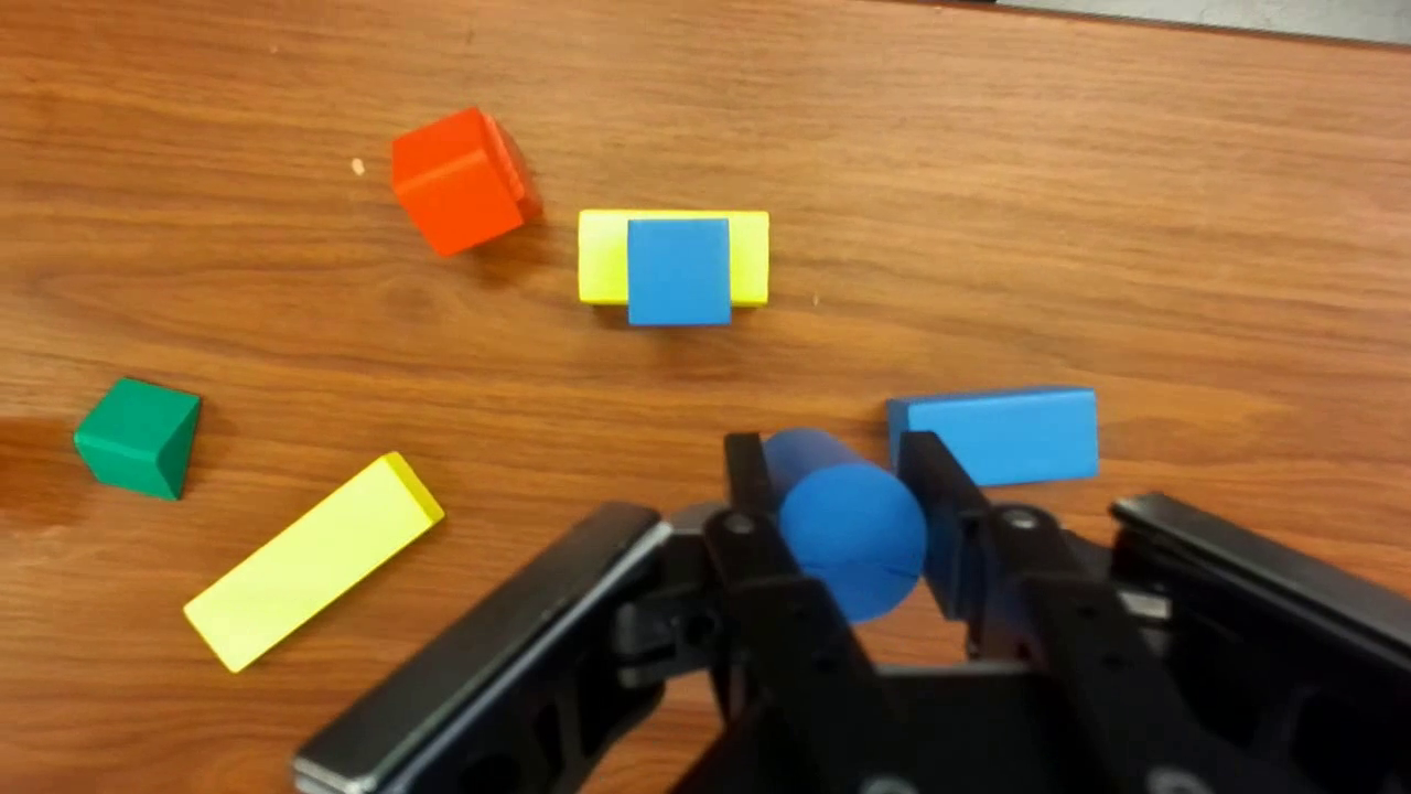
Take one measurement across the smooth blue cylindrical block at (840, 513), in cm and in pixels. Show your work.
Physical size ≈ 4.1 cm
Endpoints: (770, 438), (911, 589)
Size in pixels = √((911 - 770)² + (589 - 438)²) = 207 px
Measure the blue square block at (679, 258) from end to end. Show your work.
Physical size ≈ 3.0 cm
Endpoints: (679, 220), (679, 324)
Size in pixels = 324 - 220 = 104 px
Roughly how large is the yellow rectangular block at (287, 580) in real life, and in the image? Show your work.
Physical size ≈ 9.4 cm
Endpoints: (208, 641), (419, 480)
Size in pixels = √((419 - 208)² + (641 - 480)²) = 265 px
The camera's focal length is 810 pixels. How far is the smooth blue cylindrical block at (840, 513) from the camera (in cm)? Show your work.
Depth = focal length · physical size / size in pixels = 810 · 4.1 / 207 = 16.0 cm
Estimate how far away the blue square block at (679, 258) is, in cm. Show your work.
Depth = focal length · physical size / size in pixels = 810 · 3.0 / 104 = 23.4 cm
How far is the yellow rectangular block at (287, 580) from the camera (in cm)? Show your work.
Depth = focal length · physical size / size in pixels = 810 · 9.4 / 265 = 28.7 cm
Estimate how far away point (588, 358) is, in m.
0.297
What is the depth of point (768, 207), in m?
0.292
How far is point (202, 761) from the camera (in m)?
0.312
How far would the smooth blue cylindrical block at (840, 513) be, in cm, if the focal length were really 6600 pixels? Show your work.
Depth = focal length · physical size / size in pixels = 6600 · 4.1 / 207 = 130.7 cm
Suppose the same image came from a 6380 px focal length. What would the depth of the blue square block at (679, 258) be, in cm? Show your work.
Depth = focal length · physical size / size in pixels = 6380 · 3.0 / 104 = 184.0 cm
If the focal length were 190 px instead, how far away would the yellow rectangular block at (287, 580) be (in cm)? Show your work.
Depth = focal length · physical size / size in pixels = 190 · 9.4 / 265 = 6.7 cm
